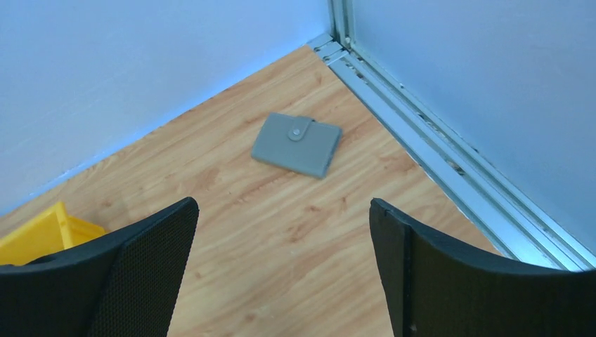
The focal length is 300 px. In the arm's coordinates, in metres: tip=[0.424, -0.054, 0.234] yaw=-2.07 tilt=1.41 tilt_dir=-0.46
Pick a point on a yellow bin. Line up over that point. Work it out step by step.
Yellow bin: at (55, 232)
Spot straight below the gripper: (335, 283)
Gap right in the image ≈ -0.338 m
Gap up in the image ≈ 0.062 m
Image right, in the arm's axes = (cos(yaw), sin(yaw)) = (cos(-2.07), sin(-2.07)) = (-0.479, -0.878)
Image up, in the arm's axes = (-sin(yaw), cos(yaw)) = (0.878, -0.479)
Move = gap right · image right + gap up · image up = -0.338 · (-0.479, -0.878) + 0.062 · (0.878, -0.479) = (0.216, 0.267) m
New position = tip + move = (0.424, -0.054) + (0.216, 0.267) = (0.640, 0.213) m
Length of the move = √(0.216² + 0.267²) = 0.343 m
Lined up before moving (within 0.02 m)? 0.343 ≥ 0.02, so no
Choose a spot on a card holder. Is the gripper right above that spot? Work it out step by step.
Card holder: at (296, 142)
Spot straight below the gripper: (335, 283)
Gap right in the image ≈ -0.036 m
Gap up in the image ≈ 0.174 m
Image right, in the arm's axes = (cos(yaw), sin(yaw)) = (cos(-2.07), sin(-2.07)) = (-0.479, -0.878)
Image up, in the arm's axes = (-sin(yaw), cos(yaw)) = (0.878, -0.479)
Move = gap right · image right + gap up · image up = -0.036 · (-0.479, -0.878) + 0.174 · (0.878, -0.479) = (0.170, -0.052) m
New position = tip + move = (0.424, -0.054) + (0.170, -0.052) = (0.594, -0.106) m
Length of the move = √(0.170² + (-0.052)²) = 0.178 m
Lined up (within 0.02 m)? 0.178 ≥ 0.02, so no
